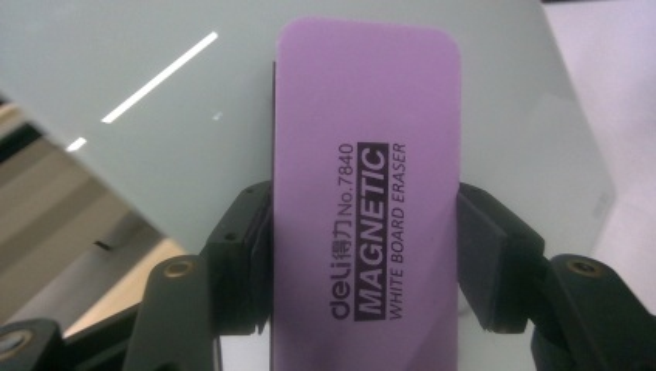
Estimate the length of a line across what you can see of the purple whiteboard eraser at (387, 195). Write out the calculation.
Physical size ≈ 4.5 cm
Opposite edges: (274, 194), (455, 196)
Apparent size = √((455 - 274)² + (196 - 194)²) = 181 px
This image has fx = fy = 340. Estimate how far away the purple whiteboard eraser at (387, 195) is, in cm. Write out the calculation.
Depth = focal length · physical size / apparent size = 340 · 4.5 / 181 = 8.5 cm
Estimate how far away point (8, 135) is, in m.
0.733
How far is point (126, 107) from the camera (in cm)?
9.0
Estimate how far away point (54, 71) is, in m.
0.082
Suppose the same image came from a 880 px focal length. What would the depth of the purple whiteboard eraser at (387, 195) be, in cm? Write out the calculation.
Depth = focal length · physical size / apparent size = 880 · 4.5 / 181 = 21.9 cm
